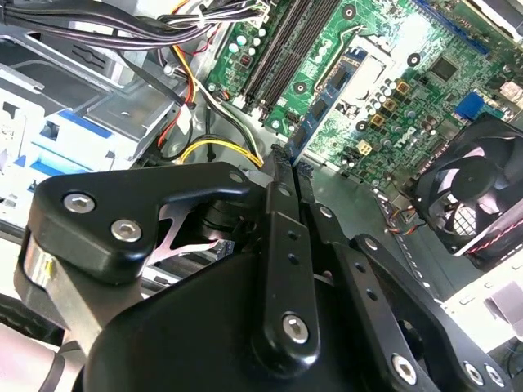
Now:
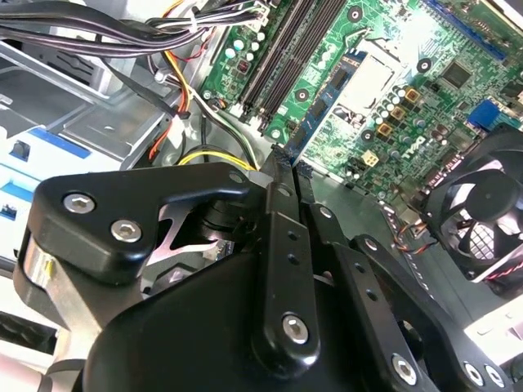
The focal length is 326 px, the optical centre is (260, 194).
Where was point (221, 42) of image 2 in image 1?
[225, 37]
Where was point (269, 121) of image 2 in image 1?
[269, 111]
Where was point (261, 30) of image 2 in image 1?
[262, 27]
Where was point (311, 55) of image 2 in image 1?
[309, 50]
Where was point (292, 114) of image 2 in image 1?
[291, 106]
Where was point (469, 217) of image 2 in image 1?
[455, 201]
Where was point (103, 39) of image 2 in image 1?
[119, 33]
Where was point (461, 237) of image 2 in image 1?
[447, 218]
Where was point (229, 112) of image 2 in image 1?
[232, 103]
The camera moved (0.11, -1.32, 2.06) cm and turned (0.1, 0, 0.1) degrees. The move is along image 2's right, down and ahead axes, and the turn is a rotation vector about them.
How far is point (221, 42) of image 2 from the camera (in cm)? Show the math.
Same point in image 1: (225, 37)
Lens distortion: small
With the camera's turn undone = (225, 37) rotated by (-0.1, 0, -0.1) degrees = (225, 38)
Disparity in x = 225 - 221 = 4 px, too small to triangulate
Depth ≈ 26.9 cm
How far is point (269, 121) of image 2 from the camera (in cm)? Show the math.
Same point in image 1: (269, 111)
Lens distortion: small
With the camera's turn undone = (269, 111) rotated by (-0.1, 0, -0.1) degrees = (269, 112)
Disparity in y = 112 - 121 = -9 px, too small to triangulate
Depth ≈ 29.7 cm
